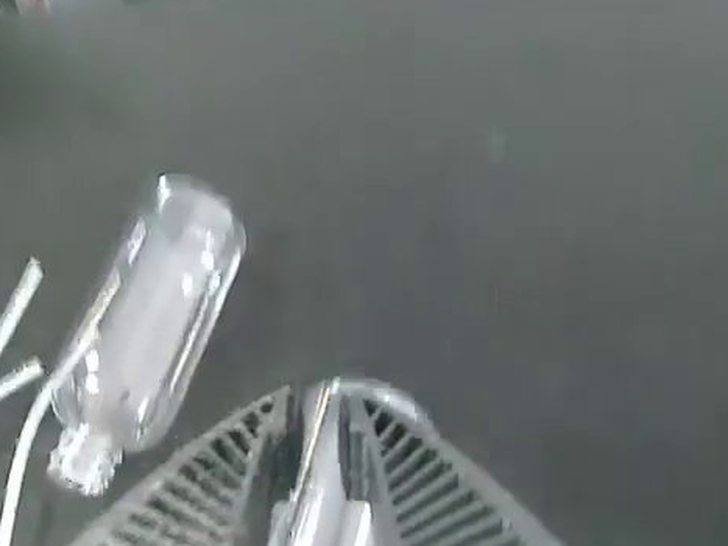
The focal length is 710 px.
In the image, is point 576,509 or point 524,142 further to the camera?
point 524,142

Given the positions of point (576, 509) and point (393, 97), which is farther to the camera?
point (393, 97)

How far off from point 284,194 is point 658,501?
18.4 cm

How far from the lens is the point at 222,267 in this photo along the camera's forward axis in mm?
265

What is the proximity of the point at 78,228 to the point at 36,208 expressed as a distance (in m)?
0.024

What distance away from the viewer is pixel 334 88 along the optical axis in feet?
1.138

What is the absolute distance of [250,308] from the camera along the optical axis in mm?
268

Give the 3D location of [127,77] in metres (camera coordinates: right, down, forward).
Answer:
(-0.119, -0.099, 0.357)

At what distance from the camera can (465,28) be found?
0.372 meters

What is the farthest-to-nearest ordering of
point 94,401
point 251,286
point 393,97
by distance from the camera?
1. point 393,97
2. point 251,286
3. point 94,401

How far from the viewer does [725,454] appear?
22.9cm

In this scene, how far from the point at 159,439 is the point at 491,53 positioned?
0.245 m

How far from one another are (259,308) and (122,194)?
90 millimetres

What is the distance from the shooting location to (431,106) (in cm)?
33.5

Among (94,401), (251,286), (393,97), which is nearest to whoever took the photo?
(94,401)

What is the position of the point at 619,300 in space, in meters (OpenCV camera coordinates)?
(0.096, 0.010, 0.266)

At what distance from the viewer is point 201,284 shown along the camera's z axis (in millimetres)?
251

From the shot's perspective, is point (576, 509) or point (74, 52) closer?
point (576, 509)

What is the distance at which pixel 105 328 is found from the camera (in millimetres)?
230

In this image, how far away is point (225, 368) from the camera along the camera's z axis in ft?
0.827

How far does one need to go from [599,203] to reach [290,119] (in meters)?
0.144

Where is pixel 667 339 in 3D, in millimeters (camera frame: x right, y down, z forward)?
(109, 24, 256)

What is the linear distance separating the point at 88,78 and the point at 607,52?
0.854 ft
